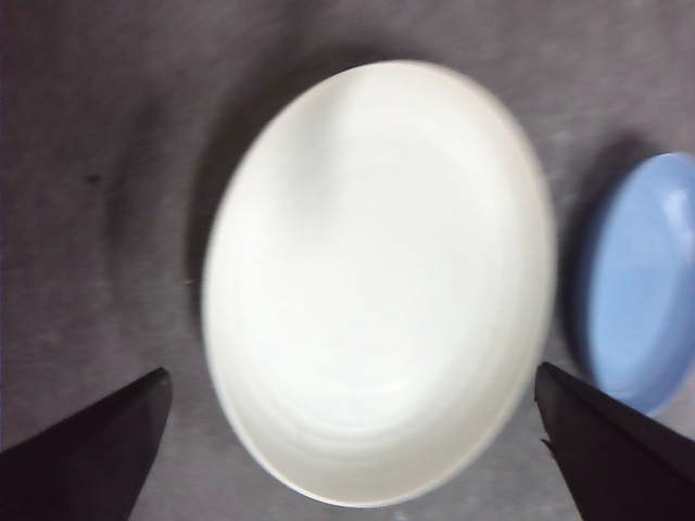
Assuming the fingertips can cover 20 cm in a straight line, is the white plate at column 374, row 282 too far for them to reach? Write 1 for yes and 0 for no.
Answer: 0
Direction check: does moving the blue plate at column 642, row 282 to the white plate at column 374, row 282 mean going left or right in the image?
Answer: Left.
In camera depth, does carrying the blue plate at column 642, row 282 to the white plate at column 374, row 282 take it farther from the lens or closer to the lens?
Answer: Closer.
